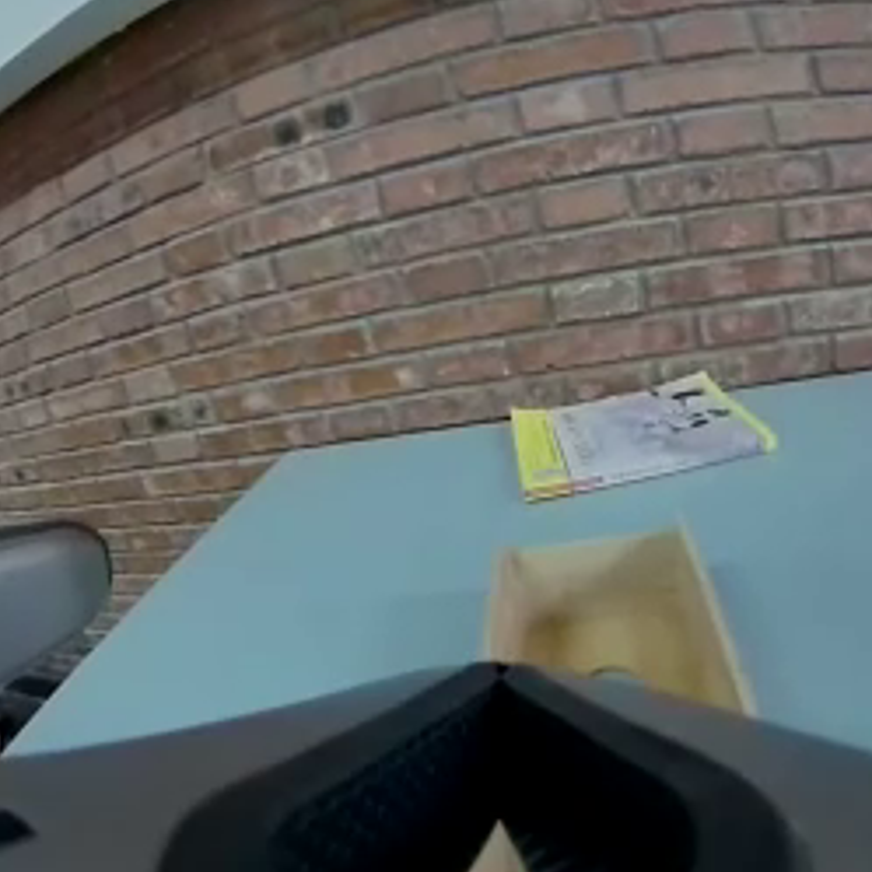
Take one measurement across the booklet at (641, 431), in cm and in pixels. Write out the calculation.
Physical size ~ 26.7 cm
Edges: (515, 458), (749, 409)
Size in pixels = sqrt((749 - 515)**2 + (458 - 409)**2) = 239 px
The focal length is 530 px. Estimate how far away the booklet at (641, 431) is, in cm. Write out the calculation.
Distance from the camera = focal length * physical size / size in pixels = 530 * 26.7 / 239 = 59.2 cm
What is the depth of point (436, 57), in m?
0.564
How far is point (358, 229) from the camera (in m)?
0.654
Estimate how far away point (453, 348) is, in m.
0.700
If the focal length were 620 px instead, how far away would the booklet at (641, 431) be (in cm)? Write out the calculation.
Distance from the camera = focal length * physical size / size in pixels = 620 * 26.7 / 239 = 69.3 cm
